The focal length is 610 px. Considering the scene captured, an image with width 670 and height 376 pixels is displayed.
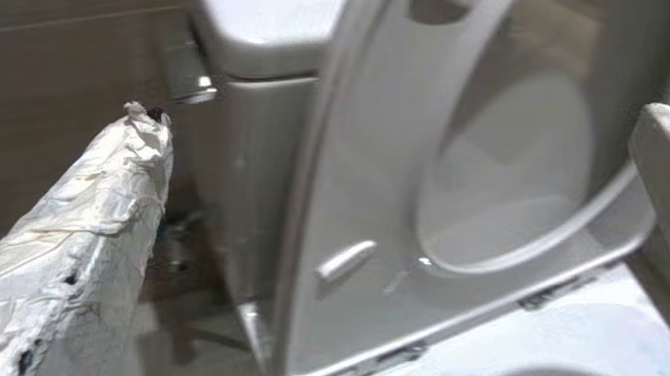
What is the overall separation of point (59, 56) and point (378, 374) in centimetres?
45.0

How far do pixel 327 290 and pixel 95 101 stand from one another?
395 mm

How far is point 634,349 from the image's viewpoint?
0.580 meters

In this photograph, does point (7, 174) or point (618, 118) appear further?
point (7, 174)

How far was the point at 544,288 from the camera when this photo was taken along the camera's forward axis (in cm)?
60.2

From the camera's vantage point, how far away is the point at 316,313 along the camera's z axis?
1.493 ft

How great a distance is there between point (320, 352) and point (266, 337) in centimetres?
6.2

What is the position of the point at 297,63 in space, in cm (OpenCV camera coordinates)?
(-2.2, -7.5, 36.3)

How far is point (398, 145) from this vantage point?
1.247 feet

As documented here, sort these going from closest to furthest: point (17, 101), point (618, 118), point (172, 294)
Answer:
point (618, 118) → point (17, 101) → point (172, 294)

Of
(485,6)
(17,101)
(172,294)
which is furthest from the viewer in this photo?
(172,294)

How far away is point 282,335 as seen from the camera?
46.2 cm

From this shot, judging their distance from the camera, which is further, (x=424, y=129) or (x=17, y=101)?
(x=17, y=101)

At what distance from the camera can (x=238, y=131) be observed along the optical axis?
0.387m

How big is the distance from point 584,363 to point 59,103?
1.965 ft

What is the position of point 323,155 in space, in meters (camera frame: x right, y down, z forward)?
(-0.007, -0.020, 0.366)

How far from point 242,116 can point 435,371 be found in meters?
0.306

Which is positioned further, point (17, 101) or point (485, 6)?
point (17, 101)

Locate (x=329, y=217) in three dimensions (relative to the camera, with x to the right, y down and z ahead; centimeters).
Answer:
(-0.3, 1.9, 40.0)

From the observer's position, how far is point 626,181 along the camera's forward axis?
0.518 meters

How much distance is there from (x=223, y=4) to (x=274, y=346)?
0.259 meters

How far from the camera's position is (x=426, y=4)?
31.4 centimetres

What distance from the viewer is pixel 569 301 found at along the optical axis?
23.88 inches
